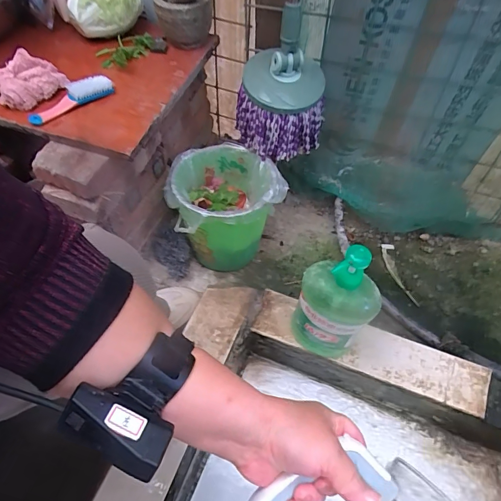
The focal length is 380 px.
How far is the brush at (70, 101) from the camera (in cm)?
68.1
